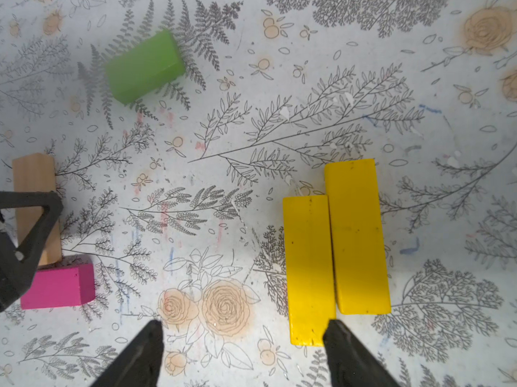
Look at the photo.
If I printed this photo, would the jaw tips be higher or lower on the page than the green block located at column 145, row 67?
lower
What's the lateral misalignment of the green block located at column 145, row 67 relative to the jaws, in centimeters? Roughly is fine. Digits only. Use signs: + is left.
+8
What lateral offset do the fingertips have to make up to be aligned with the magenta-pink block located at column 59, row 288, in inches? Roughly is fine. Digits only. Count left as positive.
+6
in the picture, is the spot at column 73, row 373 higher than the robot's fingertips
no
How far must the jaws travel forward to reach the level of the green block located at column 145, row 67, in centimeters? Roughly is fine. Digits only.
15
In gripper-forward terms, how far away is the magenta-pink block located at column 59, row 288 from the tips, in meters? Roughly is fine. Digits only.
0.08
